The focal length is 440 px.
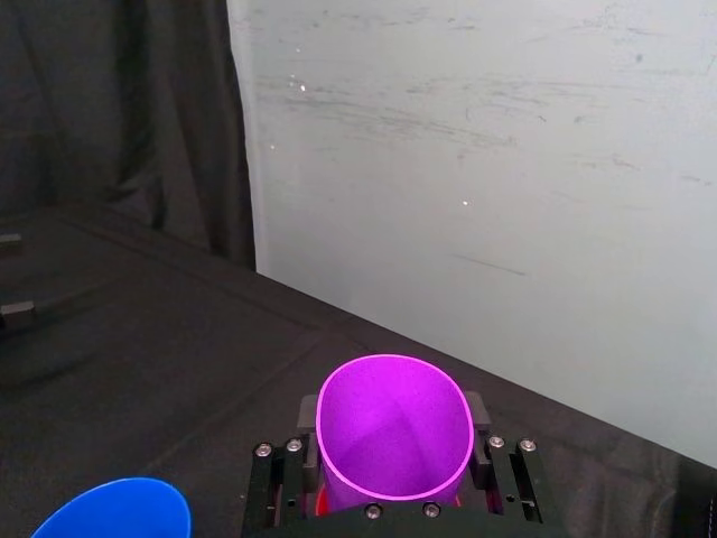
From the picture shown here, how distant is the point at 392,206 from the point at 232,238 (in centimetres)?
36.0

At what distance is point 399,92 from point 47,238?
0.547m

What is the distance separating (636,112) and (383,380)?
1.608ft

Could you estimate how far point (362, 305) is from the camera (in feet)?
2.849

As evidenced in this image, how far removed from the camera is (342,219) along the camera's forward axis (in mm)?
810

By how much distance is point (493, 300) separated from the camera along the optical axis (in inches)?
27.24

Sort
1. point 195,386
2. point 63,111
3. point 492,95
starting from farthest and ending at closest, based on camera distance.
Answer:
point 63,111 → point 492,95 → point 195,386

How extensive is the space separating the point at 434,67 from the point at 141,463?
22.73 inches

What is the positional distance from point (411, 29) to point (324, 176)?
28.4cm

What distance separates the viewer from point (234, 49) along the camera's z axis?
782mm

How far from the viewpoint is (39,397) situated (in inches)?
13.94

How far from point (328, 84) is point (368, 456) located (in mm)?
659

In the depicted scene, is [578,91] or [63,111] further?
[63,111]

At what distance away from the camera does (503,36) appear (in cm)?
54.5

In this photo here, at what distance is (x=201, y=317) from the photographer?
459 millimetres

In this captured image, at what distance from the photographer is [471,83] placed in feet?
1.930

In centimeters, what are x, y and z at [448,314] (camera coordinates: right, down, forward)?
(14.6, 6.5, 75.4)

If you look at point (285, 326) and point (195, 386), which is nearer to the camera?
point (195, 386)

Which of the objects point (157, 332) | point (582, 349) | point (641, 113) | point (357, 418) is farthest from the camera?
point (582, 349)

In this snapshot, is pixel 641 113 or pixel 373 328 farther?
pixel 641 113

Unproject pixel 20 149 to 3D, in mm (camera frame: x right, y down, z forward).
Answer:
(-523, -193, 668)

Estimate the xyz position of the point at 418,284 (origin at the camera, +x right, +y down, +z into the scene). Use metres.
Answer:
(0.096, 0.014, 0.766)

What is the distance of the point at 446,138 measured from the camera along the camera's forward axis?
63.7 centimetres
